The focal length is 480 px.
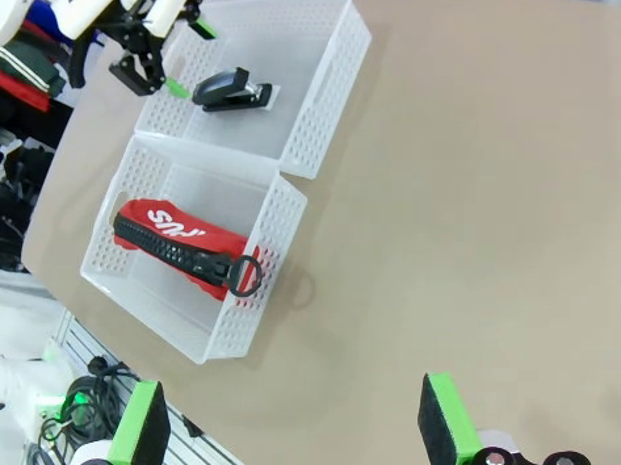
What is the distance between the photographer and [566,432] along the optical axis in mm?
325

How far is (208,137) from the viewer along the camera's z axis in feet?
2.140

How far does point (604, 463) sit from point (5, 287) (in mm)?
2382

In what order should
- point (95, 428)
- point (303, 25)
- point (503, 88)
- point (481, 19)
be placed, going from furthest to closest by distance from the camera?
point (95, 428)
point (303, 25)
point (481, 19)
point (503, 88)

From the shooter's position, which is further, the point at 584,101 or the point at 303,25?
the point at 303,25

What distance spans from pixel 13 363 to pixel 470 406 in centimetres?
86.6

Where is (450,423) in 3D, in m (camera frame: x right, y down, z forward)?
(0.036, 0.047, 0.109)

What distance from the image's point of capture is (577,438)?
319mm

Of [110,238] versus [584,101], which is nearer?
[584,101]

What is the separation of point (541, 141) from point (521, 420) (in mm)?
247

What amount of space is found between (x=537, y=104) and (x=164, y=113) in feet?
1.618

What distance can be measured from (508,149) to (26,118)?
188.3 centimetres

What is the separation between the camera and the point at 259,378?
500mm

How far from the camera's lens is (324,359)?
18.27 inches

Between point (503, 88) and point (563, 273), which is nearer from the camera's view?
point (563, 273)

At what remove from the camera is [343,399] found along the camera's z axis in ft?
1.449

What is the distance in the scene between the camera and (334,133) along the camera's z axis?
53.3 cm

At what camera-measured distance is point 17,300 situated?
6.248 ft

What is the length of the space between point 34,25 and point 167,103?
144.6cm

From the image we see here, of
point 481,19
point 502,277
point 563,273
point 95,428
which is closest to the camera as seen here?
point 563,273

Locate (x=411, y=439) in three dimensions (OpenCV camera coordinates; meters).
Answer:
(0.092, 0.184, 0.394)

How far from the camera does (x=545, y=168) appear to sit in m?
0.394

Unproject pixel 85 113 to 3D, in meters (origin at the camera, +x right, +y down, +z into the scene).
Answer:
(-0.466, -0.253, 0.903)
